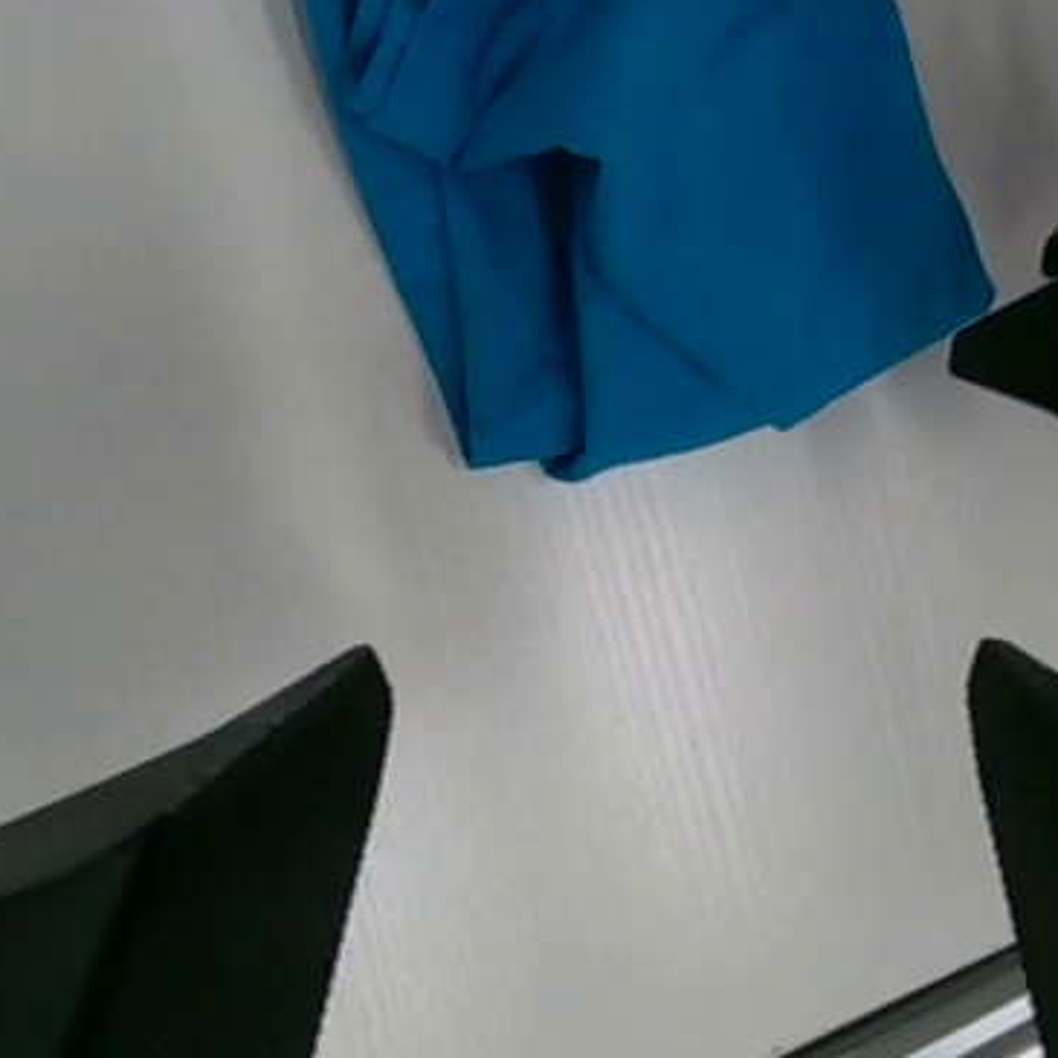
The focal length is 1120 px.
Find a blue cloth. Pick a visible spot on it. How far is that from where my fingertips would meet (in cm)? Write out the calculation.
Where the fingertips would meet: pixel (661, 673), depth ≈ 14.9 cm
Blue cloth: pixel (668, 218), depth ≈ 27.7 cm
Ahead = object depth - fingertip depth = 27.7 - 14.9 = 12.8 cm
Right of the fingertips ≈ 0.0 cm
Down from the fingertips ≈ -9.7 cm
Distance = √(ahead² + right² + down²) = √(12.8² + 0.0² + (-9.7)²) = 16.1 cm
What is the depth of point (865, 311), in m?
0.304
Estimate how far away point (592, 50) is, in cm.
27.4
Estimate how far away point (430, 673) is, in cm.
29.2
